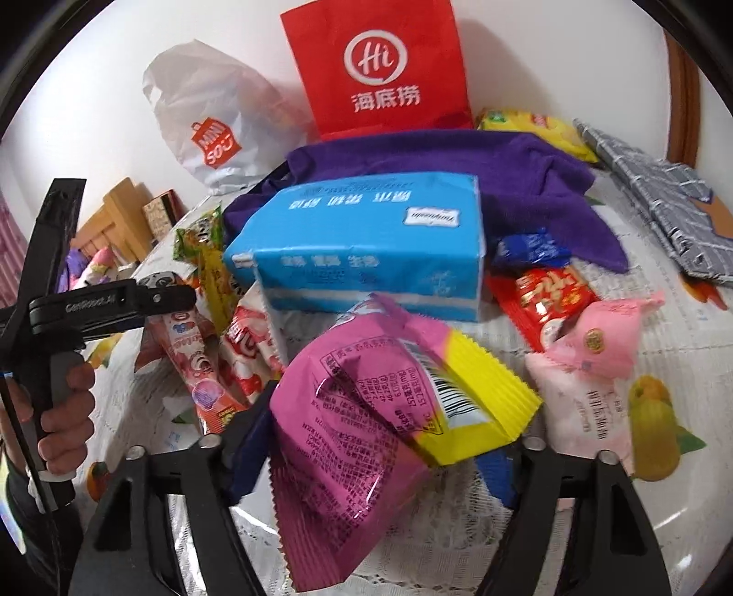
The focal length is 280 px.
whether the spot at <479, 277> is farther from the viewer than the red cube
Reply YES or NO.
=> No red cube in view, so I can't say.
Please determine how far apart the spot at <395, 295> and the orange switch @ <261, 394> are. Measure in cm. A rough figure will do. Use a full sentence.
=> I'd need a view that shows the orange switch, and this one doesn't.
At which pixel can you see a red paper bag, and how far away, in cm?
=> <380, 69>, 27 centimeters
Estimate the distance from the camera to the soft blue rectangular tissue pack @ <362, 248>. Measure in cm. A rough figure will do. Tell me briefly.
=> It's 13 centimeters away.
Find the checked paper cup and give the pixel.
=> There isn't a checked paper cup in this view.
